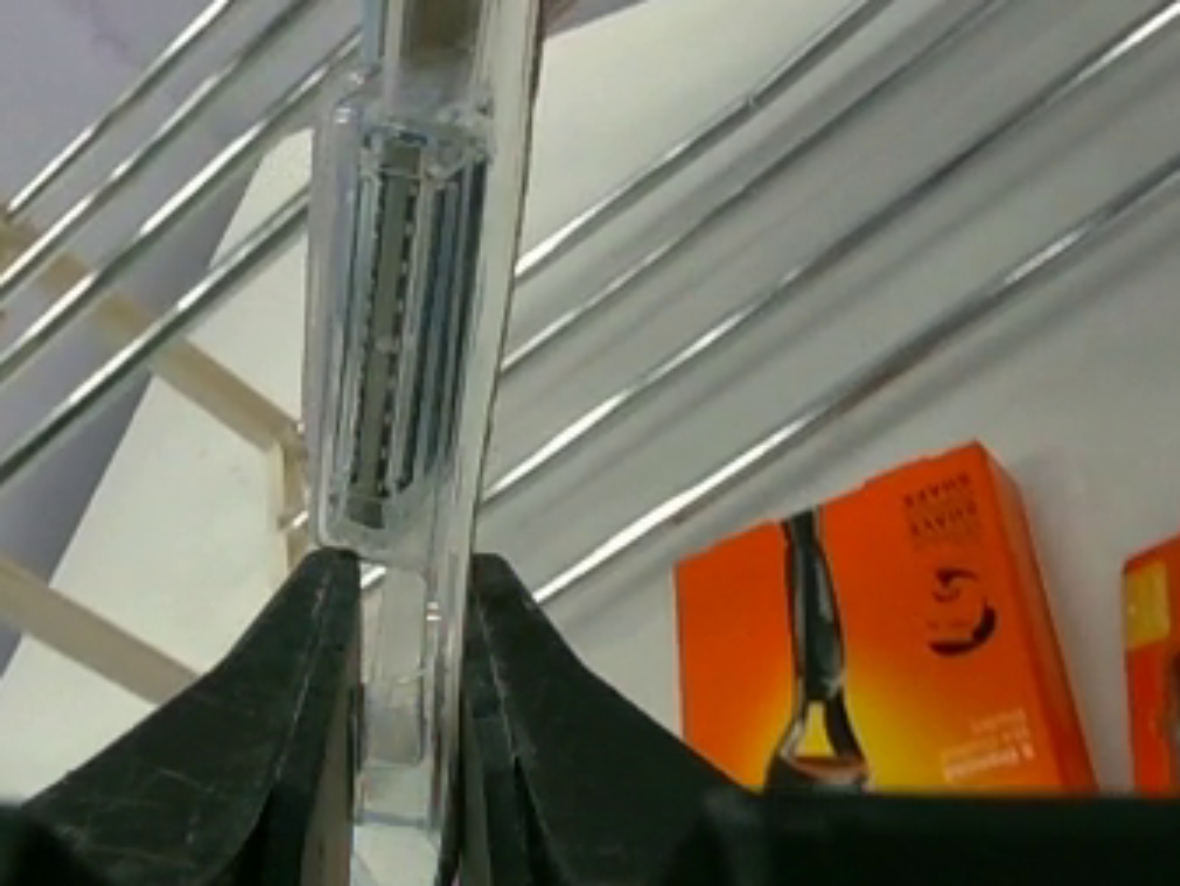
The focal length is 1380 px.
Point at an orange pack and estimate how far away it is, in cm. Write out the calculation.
Position in the image: (870, 646)
Endpoints: (684, 706), (1047, 612)
Apparent size = √((1047 − 684)² + (706 − 612)²) = 375 px
True size ≈ 10.1 cm
Distance from the camera = focal length × true size / apparent size = 1380 × 10.1 / 375 = 37.2 cm
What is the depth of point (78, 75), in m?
0.874
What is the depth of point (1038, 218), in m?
0.435
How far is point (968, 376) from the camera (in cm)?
41.8
